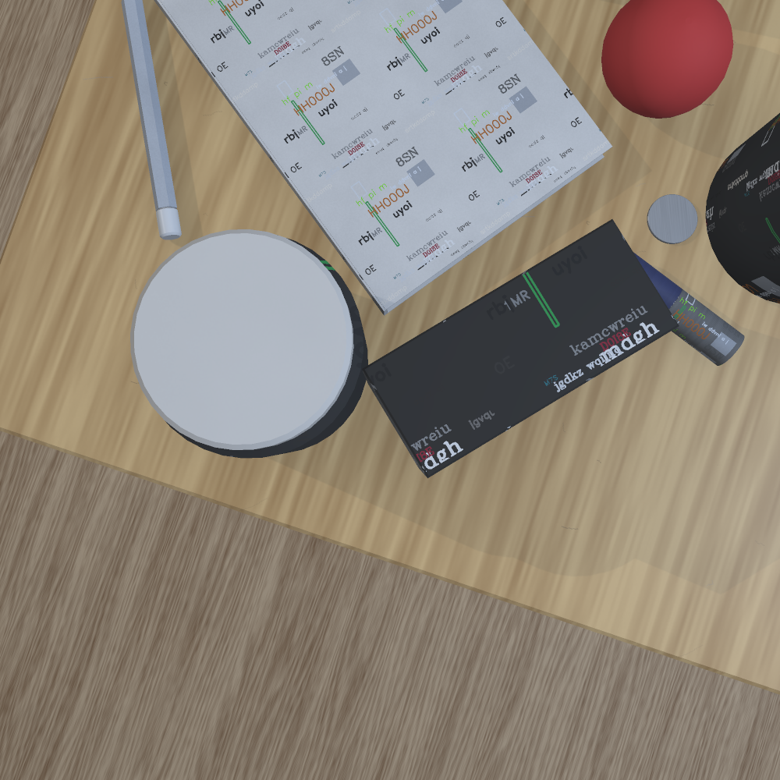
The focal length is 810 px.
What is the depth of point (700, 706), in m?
1.01
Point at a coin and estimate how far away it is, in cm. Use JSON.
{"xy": [671, 219], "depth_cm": 39.1}
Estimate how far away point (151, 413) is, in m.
0.39
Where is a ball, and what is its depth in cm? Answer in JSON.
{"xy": [666, 54], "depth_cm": 34.3}
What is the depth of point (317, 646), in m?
1.01
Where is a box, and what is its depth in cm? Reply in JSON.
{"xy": [519, 349], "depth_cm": 29.7}
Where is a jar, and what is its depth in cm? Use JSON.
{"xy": [249, 345], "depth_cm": 29.1}
